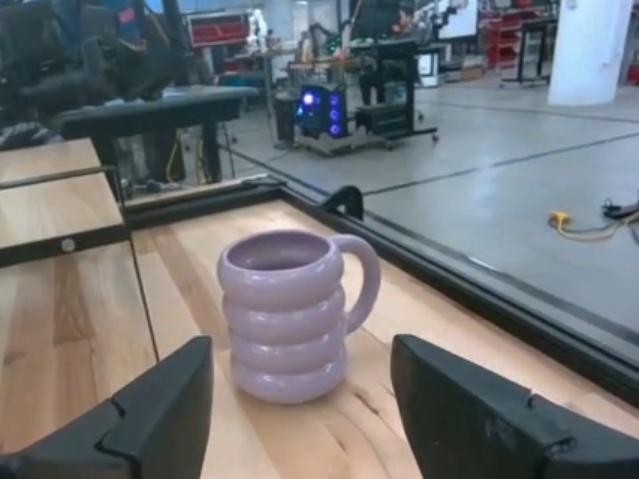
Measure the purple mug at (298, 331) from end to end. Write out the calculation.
Physical size ≈ 12.2 cm
Edges: (298, 231), (298, 401)
Apparent size = 401 - 231 = 170 px
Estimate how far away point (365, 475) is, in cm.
28.7
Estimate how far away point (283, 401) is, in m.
0.336
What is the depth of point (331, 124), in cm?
449.6
